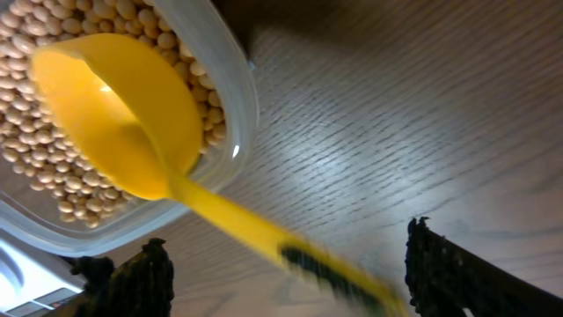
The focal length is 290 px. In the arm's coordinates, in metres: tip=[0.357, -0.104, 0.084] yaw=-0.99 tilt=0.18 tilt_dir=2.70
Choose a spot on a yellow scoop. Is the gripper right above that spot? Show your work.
Yellow scoop: pixel (102, 97)
Where the gripper would land: (284, 229)
Gap right in the image ≈ -0.084 m
Gap up in the image ≈ 0.038 m
Image right, in the arm's axes = (cos(yaw), sin(yaw)) = (cos(-0.99), sin(-0.99)) = (0.549, -0.836)
Image up, in the arm's axes = (-sin(yaw), cos(yaw)) = (0.836, 0.549)
Move = gap right * image right + gap up * image up = -0.084 * (0.549, -0.836) + 0.038 * (0.836, 0.549) = (-0.014, 0.091) m
Goal = tip + move = (0.357, -0.104) + (-0.014, 0.091) = (0.343, -0.013) m
Length of the move = sqrt((-0.014)^2 + 0.091^2) = 0.092 m
Lined up (within 0.02 m)? 0.092 >= 0.02, so no
